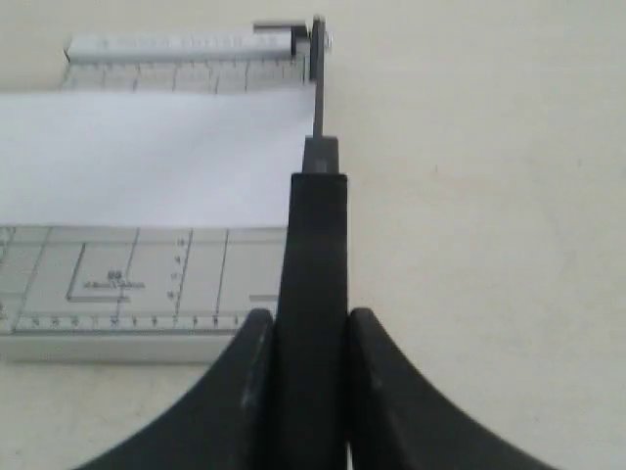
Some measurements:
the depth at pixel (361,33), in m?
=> I'd say 0.416 m.
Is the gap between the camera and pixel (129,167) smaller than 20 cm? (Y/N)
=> N.
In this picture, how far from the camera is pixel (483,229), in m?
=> 0.298 m or so.
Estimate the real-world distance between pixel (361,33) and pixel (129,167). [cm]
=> I'd say 23.3 cm.
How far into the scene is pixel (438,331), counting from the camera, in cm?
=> Around 26.4 cm.
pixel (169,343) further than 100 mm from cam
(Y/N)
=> Y.
